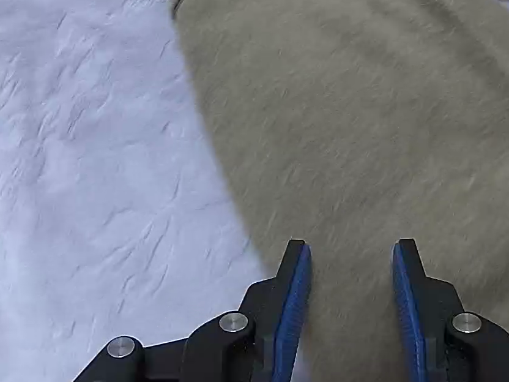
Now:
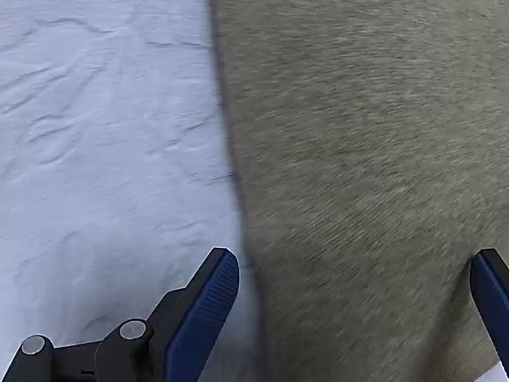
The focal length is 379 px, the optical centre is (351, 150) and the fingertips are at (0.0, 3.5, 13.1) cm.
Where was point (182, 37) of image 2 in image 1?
[212, 198]
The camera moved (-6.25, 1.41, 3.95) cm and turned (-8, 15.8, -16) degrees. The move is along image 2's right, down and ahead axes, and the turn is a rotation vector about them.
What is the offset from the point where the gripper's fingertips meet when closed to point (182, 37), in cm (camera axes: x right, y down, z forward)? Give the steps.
Same point in image 1: (212, 198)
Lens distortion: significant, but it mostly cancels in the depth
Without the rotation = (212, 198) rotated by (8, -15.8, 16) degrees = (76, 86)
Parallax in x = 76 - 182 = -106 px
Pixels from centre = 76 - 351 = -275 px
Depth = (focal length × move right - pixels from centre × move ahead) / parallax = (379 × (-6.25) - (-275) × 3.95) / (-106) = (-2368.75 - (-1086.25)) / (-106) = -1282.5 / (-106) = 12.1 cm
Right of the camera ≈ -6.0 cm
Down from the camera ≈ -4.1 cm
From the fingertips = (right, down, depth) - fingertips = (-6.0, -4.1, 12.1) - (0.0, 3.5, 13.1) = (-6.0, -7.6, -1.0) cm
Is that point where the fingertips would close? no
